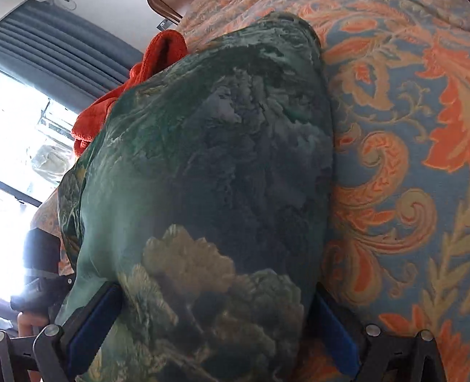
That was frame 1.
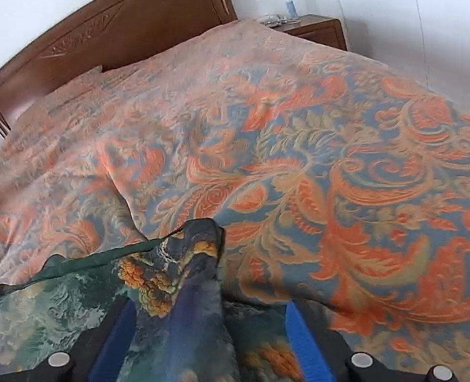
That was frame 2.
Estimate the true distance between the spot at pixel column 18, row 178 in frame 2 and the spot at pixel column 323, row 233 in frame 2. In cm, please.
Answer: 92.0 cm.
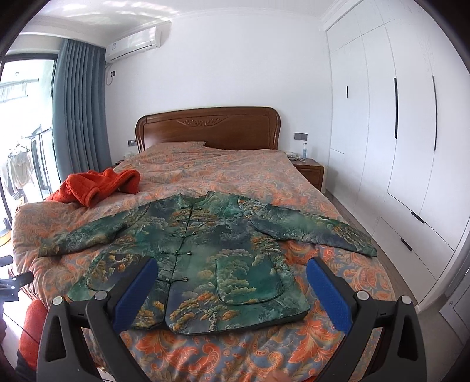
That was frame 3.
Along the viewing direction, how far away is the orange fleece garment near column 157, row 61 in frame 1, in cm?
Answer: 52.7 cm.
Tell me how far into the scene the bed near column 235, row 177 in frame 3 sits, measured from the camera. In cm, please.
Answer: 106.8 cm.
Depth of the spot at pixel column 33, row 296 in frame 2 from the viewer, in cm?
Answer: 22.4 cm.
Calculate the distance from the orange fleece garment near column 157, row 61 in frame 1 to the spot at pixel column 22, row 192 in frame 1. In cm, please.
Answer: 192.9 cm.
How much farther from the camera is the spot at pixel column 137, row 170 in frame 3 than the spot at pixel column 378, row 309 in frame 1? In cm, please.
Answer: 127.0 cm.
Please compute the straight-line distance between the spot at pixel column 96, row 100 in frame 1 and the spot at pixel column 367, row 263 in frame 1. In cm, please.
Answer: 215.2 cm.
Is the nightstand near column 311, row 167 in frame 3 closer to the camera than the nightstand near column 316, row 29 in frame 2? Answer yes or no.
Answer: No.
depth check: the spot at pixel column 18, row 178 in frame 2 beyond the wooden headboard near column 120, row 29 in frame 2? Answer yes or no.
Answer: No.
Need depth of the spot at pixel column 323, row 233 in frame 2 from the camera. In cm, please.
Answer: 23.7 cm.
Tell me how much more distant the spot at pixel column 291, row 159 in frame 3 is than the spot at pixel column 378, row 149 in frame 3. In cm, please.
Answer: 81.9 cm.
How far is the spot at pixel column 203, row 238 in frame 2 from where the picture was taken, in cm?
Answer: 20.8 cm.
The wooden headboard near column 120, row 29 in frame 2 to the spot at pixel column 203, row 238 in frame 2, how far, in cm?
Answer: 165.4 cm.
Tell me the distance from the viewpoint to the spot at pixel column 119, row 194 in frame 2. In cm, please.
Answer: 40.8 cm.
